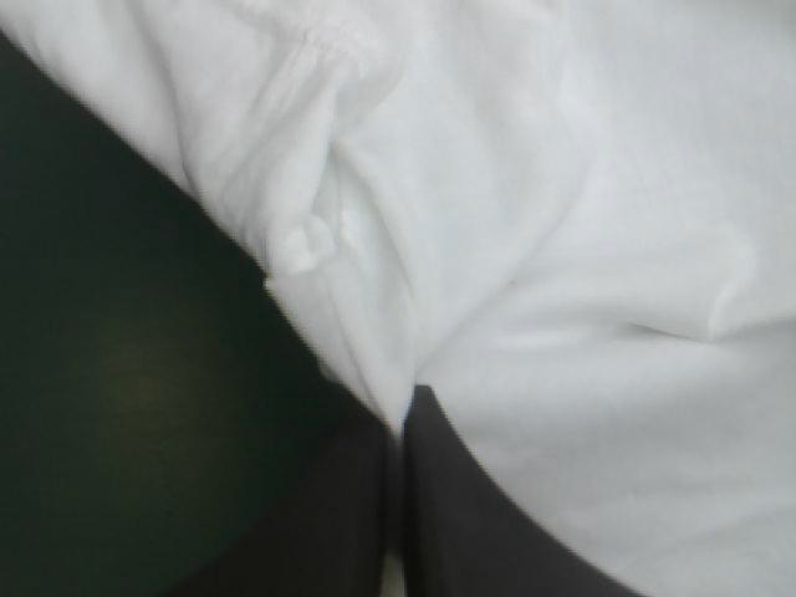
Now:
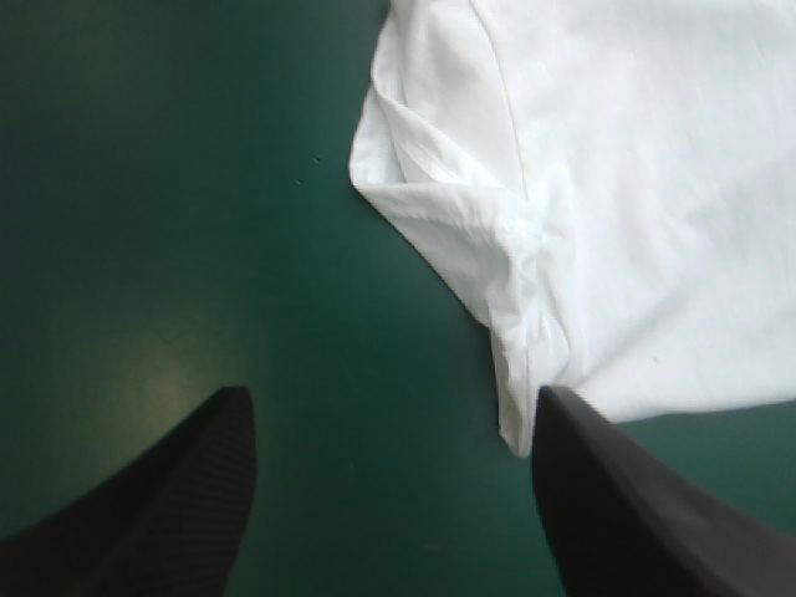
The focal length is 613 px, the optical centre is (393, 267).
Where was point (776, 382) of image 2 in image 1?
out of view
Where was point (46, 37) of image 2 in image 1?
out of view
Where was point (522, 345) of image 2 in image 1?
out of view
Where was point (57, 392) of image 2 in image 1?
out of view
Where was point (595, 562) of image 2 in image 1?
on the gripper
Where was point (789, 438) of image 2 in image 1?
out of view
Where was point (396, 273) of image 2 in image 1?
out of view
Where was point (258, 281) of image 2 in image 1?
out of view
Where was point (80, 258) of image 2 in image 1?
out of view
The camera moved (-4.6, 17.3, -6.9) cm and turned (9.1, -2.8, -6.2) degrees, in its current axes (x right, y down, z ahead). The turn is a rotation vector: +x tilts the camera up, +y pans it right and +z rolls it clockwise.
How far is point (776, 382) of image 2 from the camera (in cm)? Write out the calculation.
Match in image 1: out of view, so can't triangulate
Depth by eye: about 28.3 cm
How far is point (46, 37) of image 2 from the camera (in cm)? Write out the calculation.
Match in image 1: out of view, so can't triangulate
Depth by eye: about 30.1 cm
